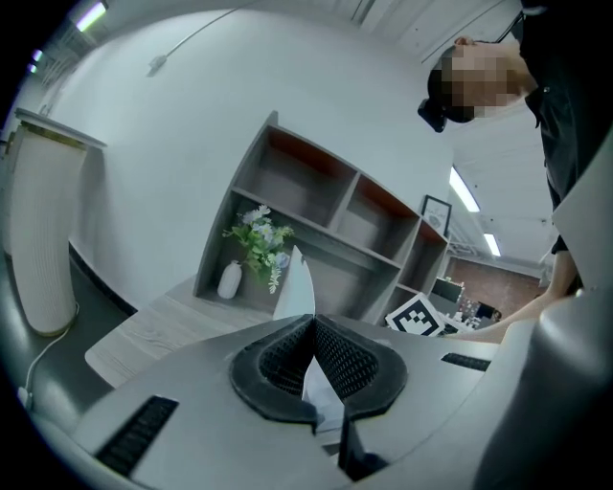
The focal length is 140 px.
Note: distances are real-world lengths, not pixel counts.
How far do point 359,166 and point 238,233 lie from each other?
0.516 metres

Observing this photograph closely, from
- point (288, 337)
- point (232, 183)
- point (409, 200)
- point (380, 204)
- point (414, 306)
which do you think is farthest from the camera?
point (409, 200)

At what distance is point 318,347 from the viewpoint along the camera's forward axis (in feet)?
0.308

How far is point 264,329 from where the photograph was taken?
8.1 cm

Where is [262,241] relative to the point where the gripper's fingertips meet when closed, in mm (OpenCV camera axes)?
(-129, -60, 248)

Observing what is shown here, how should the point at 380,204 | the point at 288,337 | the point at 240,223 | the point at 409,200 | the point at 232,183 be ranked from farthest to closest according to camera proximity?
the point at 409,200, the point at 380,204, the point at 240,223, the point at 232,183, the point at 288,337

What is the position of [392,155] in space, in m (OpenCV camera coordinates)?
(0.377, -0.411, 0.554)

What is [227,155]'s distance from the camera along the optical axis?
42.8cm

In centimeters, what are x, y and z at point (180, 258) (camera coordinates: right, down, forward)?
(-48.9, 5.5, 43.5)

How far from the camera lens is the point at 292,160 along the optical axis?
18.69 inches

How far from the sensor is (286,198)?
0.490m

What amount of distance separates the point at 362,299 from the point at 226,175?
2.413 ft

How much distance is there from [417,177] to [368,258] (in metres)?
0.501

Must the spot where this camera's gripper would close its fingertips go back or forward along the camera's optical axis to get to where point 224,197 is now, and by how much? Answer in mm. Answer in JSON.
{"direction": "forward", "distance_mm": 225}

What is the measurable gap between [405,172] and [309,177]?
0.478m

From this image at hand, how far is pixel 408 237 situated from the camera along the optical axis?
1.635 feet

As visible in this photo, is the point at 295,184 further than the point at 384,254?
No

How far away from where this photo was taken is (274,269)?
359mm

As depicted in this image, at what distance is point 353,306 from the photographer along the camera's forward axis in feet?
1.999

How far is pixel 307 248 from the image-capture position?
53.0 cm

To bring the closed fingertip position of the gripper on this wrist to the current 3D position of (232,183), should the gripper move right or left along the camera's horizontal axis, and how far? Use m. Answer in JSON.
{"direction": "left", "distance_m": 0.211}

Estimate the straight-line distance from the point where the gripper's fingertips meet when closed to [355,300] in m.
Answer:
0.568

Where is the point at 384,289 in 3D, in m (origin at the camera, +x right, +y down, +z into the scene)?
(0.289, 0.177, 0.515)

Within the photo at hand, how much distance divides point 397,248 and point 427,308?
1.386 ft

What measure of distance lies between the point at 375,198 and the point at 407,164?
31.5 cm

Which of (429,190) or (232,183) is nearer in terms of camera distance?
(232,183)

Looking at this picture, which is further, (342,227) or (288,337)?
(342,227)
